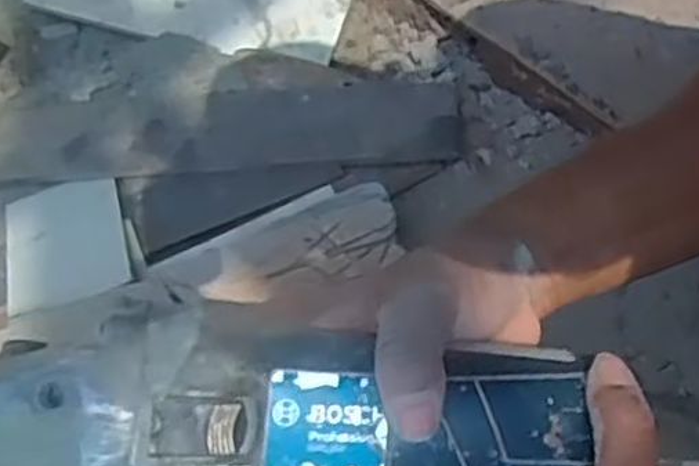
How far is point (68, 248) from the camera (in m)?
0.688
